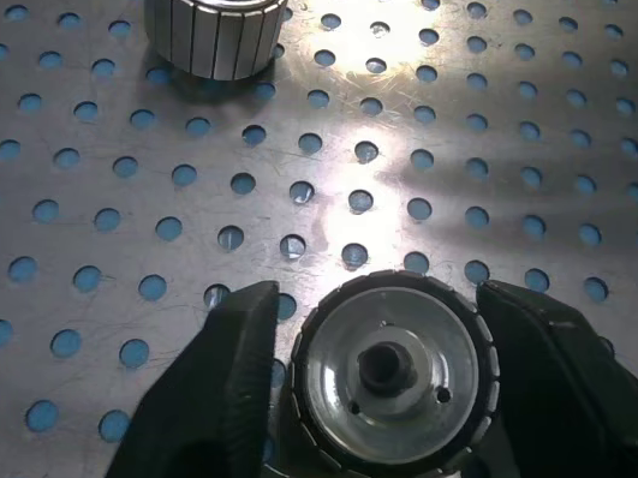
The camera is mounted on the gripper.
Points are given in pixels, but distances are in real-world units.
Measured point to point, the point at (x=138, y=293) and the point at (x=558, y=318) are 90mm apart.
Between the point at (x=370, y=173) and the point at (x=534, y=82), the distance is 67mm.
Seen from the camera, the point at (x=558, y=318) lies at a depth of 80mm.
The point at (x=466, y=257) lies at a distance from the point at (x=53, y=408) of about 104mm.
Of the point at (x=534, y=82) and the point at (x=296, y=315), the one in front from the camera's view is the point at (x=296, y=315).
From the look of it, the point at (x=370, y=173) is 132mm from the camera.
